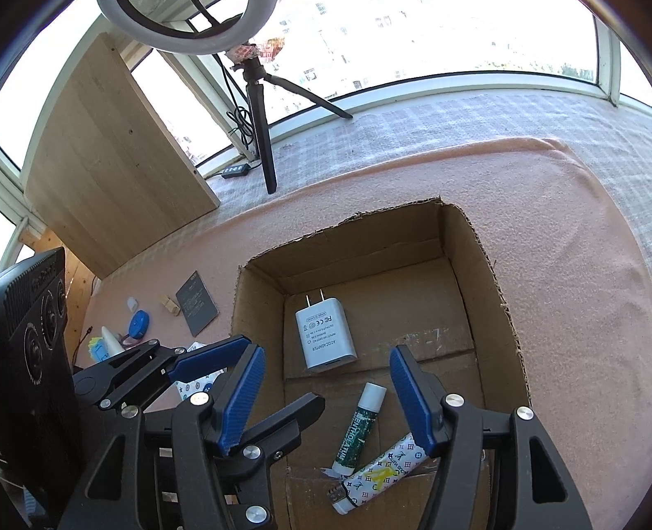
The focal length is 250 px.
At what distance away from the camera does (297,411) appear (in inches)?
3.94

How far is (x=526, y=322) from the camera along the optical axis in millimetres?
147

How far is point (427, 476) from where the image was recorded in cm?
11.7

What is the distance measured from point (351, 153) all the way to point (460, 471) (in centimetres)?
35.6

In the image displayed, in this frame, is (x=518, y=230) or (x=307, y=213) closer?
(x=518, y=230)

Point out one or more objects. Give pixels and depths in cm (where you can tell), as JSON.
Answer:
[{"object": "dark card", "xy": [197, 307], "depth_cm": 29.2}, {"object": "wooden board", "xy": [111, 179]}, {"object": "green lip balm stick", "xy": [358, 430], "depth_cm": 14.3}, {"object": "white AC adapter", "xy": [325, 336], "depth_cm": 17.6}, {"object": "tripod", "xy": [263, 134], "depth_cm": 30.6}, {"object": "patterned lighter", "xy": [379, 476], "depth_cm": 12.0}]

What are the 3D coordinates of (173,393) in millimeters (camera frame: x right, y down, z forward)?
(-188, 154, 241)

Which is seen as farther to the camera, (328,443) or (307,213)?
(307,213)

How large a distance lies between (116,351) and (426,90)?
663 millimetres

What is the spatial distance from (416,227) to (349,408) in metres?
0.142

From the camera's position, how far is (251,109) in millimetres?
289

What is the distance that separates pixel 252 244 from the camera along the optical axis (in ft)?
1.002

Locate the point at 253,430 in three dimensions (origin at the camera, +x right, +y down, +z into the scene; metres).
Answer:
(-0.030, 0.067, 0.085)

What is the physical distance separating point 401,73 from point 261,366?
1.631ft

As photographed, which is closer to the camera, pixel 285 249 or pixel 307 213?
pixel 285 249

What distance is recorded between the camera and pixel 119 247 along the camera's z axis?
0.458 m

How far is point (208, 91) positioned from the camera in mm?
314

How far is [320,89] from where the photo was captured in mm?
388
